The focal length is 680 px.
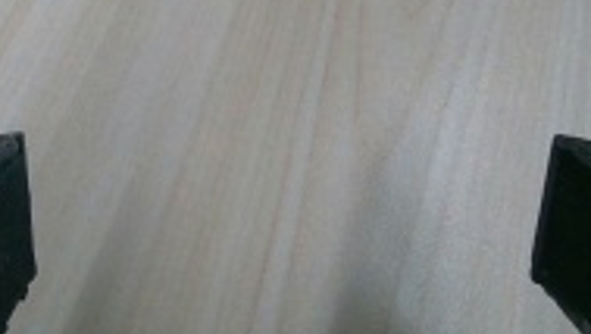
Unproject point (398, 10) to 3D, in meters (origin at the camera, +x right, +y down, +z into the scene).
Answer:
(0.024, -0.037, 0.161)

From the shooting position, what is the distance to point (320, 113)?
146 mm

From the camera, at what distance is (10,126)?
0.131m

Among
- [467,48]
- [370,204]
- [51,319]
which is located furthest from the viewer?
[467,48]

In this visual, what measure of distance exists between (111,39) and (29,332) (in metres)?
0.063

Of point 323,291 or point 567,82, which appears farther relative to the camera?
point 567,82

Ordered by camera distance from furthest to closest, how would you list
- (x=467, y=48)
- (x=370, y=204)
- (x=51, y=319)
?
(x=467, y=48) → (x=370, y=204) → (x=51, y=319)

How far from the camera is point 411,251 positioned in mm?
138

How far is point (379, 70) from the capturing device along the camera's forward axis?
6.05 inches

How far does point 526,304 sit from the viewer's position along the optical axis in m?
0.139

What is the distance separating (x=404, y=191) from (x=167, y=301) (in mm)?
53

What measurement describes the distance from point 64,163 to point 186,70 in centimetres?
3.3

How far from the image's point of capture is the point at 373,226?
0.139 meters

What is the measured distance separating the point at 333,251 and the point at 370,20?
5.7cm

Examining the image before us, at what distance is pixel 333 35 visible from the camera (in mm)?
155

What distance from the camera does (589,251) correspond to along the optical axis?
90mm

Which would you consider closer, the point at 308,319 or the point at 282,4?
the point at 308,319

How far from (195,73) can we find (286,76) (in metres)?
0.020

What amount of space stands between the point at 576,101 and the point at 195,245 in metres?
0.093

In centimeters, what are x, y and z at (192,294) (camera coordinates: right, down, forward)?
(-1.9, 2.4, 12.6)

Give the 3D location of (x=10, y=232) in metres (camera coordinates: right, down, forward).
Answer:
(-0.036, 0.008, 0.082)

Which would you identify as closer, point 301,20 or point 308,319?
point 308,319

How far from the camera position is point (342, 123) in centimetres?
14.6
